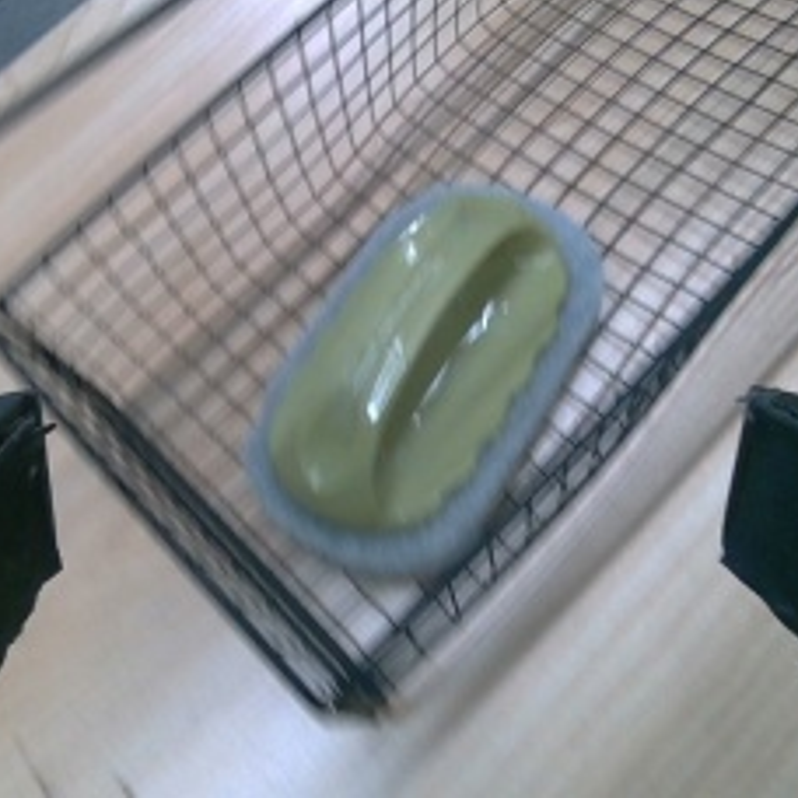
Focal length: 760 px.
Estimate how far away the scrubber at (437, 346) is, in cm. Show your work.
Physical span ≈ 12.3 cm
Edge pixels: (323, 556), (520, 197)
Span in the image = √((520 − 323)² + (556 − 197)²) = 409 px
Distance = focal length × physical span ÷ span in the image = 760 × 12.3 ÷ 409 = 22.9 cm
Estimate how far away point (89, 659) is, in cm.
24.4
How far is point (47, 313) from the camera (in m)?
0.307
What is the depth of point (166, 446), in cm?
27.0
